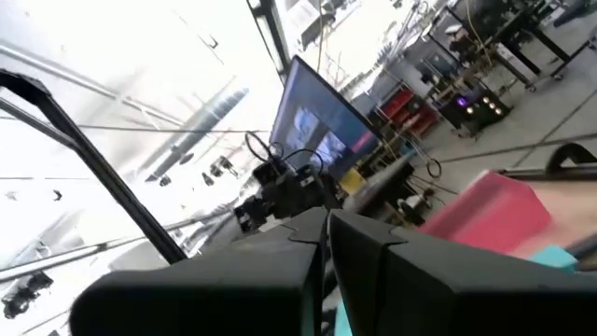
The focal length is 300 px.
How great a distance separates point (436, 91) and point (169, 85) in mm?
4338

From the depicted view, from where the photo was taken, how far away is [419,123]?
5.548 meters

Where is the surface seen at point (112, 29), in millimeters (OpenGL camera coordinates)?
(-1601, 1205, -2565)

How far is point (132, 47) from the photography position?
2838 mm

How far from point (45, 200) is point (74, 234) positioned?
64.4cm

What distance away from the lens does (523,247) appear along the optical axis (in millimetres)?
489

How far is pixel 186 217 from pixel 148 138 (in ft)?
4.325

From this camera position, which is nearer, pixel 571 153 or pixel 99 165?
pixel 571 153

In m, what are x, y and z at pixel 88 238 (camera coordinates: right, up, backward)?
(-2.747, -0.889, -3.896)

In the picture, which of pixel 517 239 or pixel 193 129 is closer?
pixel 517 239

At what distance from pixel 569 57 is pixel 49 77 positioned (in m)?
6.412

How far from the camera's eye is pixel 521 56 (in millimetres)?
4992

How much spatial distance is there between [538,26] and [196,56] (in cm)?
528.1

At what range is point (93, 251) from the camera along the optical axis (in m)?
3.837

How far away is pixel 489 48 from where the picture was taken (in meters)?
4.925

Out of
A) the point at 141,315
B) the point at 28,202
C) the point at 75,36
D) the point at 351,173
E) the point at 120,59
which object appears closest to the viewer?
the point at 141,315

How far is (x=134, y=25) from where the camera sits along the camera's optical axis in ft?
8.791

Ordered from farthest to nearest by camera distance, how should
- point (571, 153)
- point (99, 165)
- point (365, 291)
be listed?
point (99, 165) > point (571, 153) > point (365, 291)

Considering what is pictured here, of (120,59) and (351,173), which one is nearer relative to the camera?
(351,173)

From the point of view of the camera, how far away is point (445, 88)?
206.14 inches

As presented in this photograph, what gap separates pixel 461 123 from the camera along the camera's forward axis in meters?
5.394

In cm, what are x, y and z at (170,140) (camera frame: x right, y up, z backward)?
(-184.1, 42.3, -430.2)

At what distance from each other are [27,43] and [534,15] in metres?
6.408
